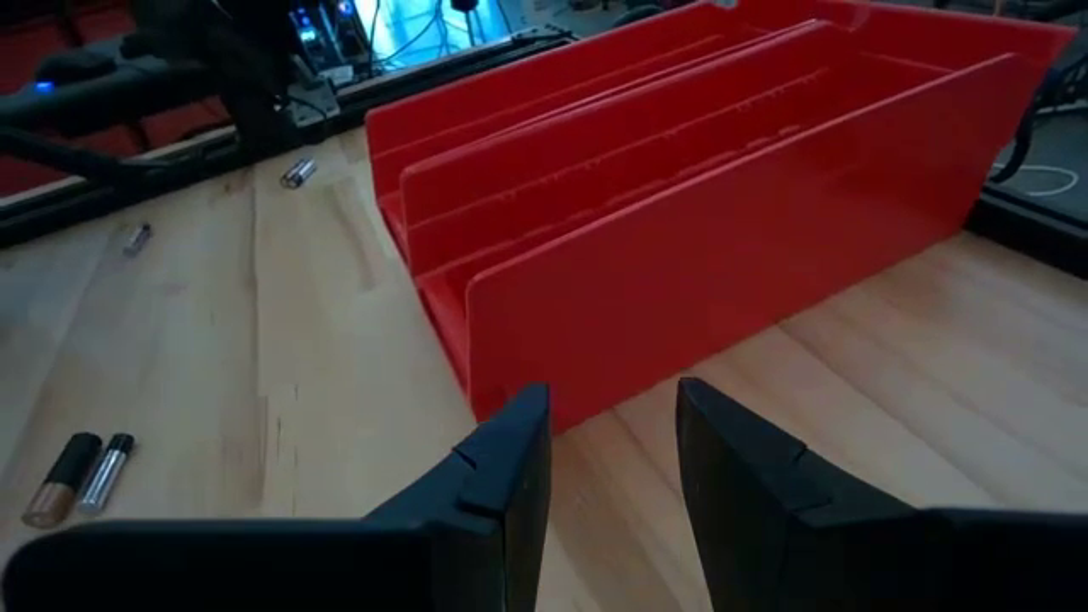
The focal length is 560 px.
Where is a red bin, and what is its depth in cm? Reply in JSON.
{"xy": [682, 221], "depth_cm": 20.1}
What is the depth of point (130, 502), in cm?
26.3
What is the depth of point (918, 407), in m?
0.22
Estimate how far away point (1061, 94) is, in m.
2.09
